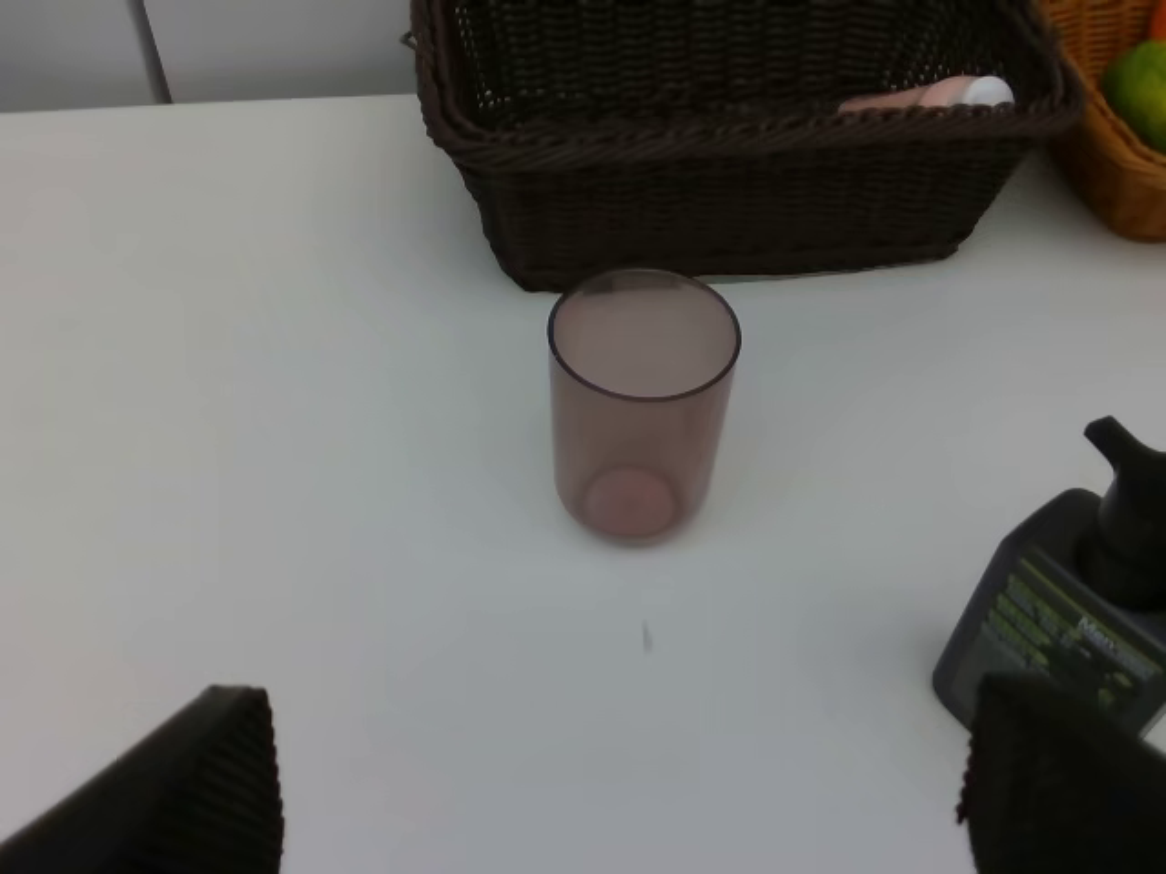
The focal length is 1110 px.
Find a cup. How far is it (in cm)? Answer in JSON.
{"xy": [642, 410], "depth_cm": 38.0}
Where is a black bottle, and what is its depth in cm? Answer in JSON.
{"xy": [1066, 603], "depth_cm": 33.5}
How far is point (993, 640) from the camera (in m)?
0.369
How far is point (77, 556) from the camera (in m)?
0.448
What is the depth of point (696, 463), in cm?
42.0
